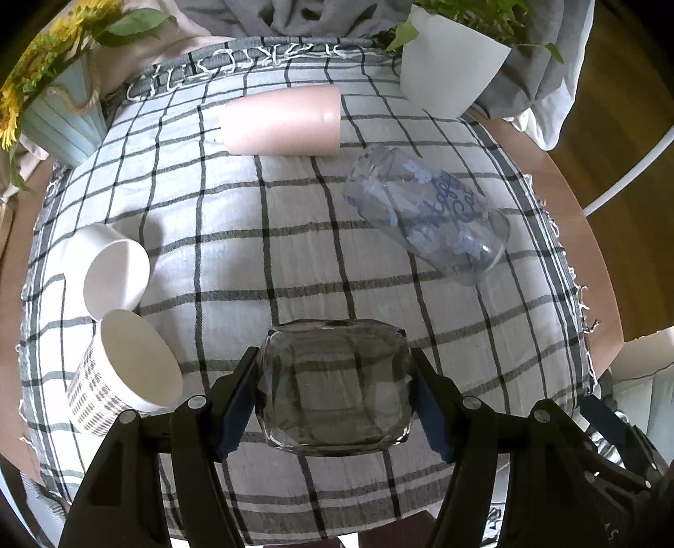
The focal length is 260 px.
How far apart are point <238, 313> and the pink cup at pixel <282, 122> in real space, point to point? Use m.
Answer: Approximately 0.160 metres.
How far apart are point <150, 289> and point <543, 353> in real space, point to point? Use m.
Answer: Approximately 0.375 metres.
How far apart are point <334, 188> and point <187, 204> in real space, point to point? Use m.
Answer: Approximately 0.138 metres.
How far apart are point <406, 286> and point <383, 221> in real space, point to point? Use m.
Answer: Approximately 0.056 metres.
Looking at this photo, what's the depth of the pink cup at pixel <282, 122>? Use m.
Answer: Approximately 0.184 metres.
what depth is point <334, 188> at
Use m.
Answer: Approximately 0.224 metres.
